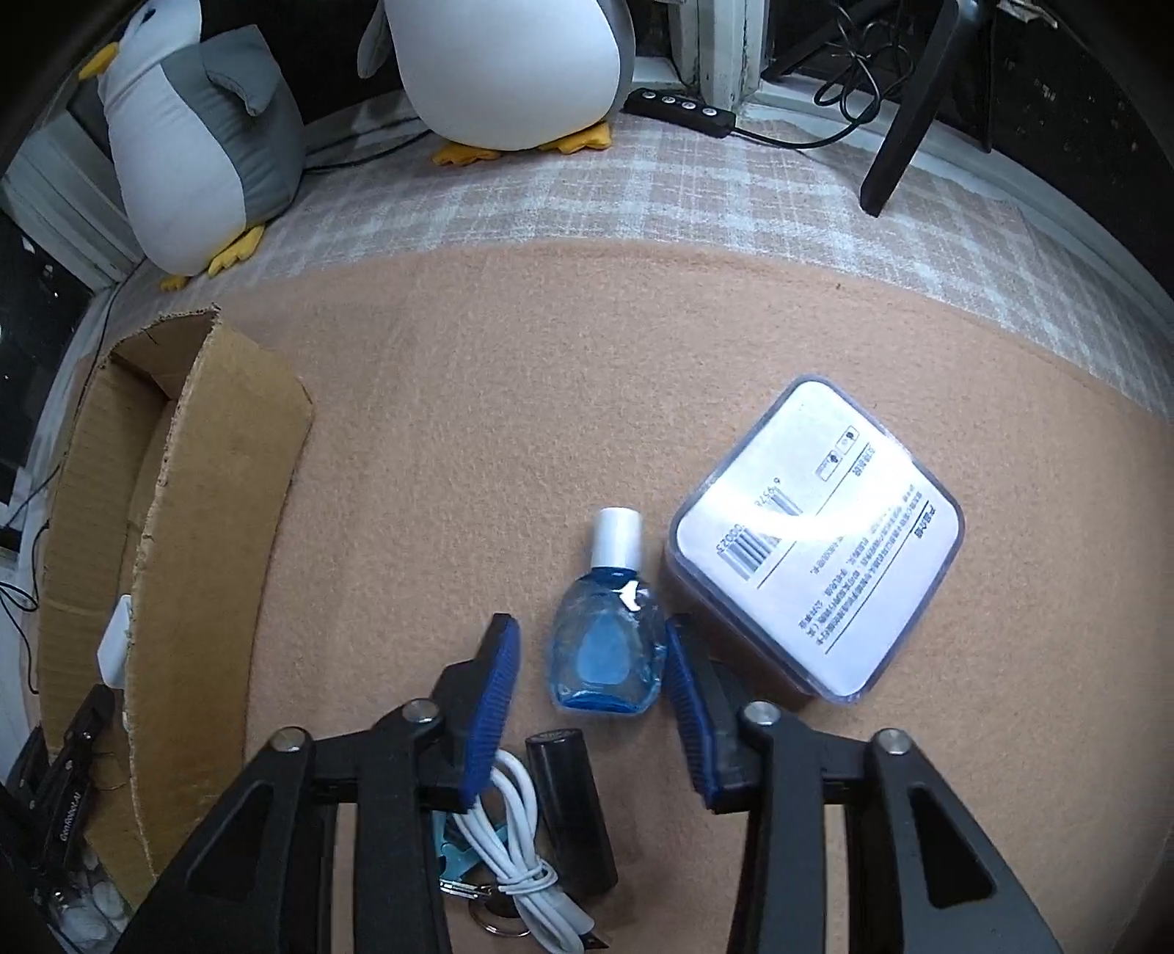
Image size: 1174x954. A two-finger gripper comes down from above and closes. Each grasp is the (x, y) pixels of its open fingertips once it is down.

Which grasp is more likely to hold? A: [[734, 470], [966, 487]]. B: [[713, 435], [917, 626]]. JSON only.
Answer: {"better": "B", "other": "finger_hits_object"}

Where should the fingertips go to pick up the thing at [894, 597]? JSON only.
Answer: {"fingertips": [[703, 444], [909, 640]]}

